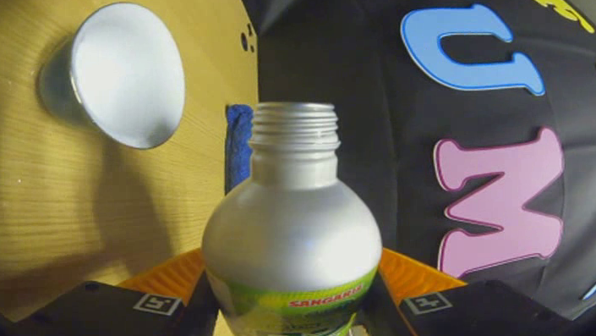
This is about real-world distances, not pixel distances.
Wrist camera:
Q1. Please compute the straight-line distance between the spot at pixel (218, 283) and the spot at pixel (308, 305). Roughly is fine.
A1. about 3cm

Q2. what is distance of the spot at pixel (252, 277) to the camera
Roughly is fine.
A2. about 8cm

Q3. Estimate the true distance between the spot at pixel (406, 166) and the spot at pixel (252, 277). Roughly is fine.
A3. about 42cm

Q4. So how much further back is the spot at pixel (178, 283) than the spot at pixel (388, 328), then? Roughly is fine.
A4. about 2cm

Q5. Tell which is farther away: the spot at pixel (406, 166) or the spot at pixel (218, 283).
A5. the spot at pixel (406, 166)

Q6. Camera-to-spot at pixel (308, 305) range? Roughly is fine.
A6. about 8cm

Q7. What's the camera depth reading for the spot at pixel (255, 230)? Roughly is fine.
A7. about 8cm

